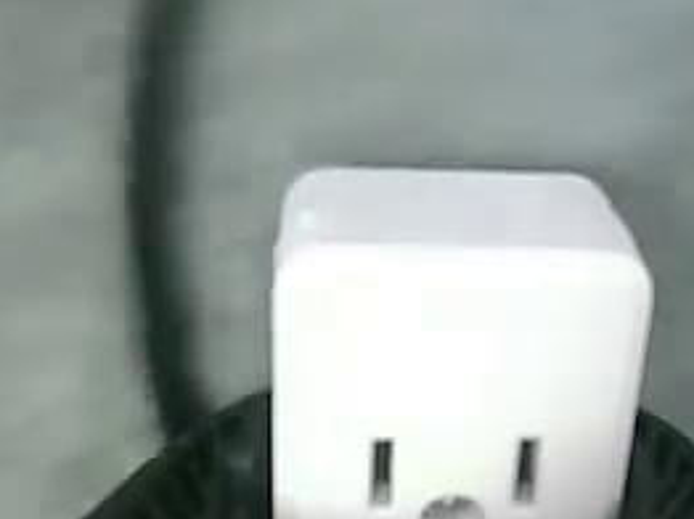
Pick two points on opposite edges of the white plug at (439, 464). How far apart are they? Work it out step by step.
Physical span ~ 3.2 cm
Edge pixels: (274, 464), (626, 464)
Span in the image = 626 - 274 = 352 px
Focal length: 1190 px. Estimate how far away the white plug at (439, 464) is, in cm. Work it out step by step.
Depth = focal length * physical span / span in the image = 1190 * 3.2 / 352 = 10.8 cm
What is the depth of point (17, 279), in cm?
10.9
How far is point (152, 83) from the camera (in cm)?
10.7
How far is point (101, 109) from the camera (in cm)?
10.7
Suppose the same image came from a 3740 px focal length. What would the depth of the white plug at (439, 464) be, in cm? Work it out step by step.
Depth = focal length * physical span / span in the image = 3740 * 3.2 / 352 = 34.0 cm
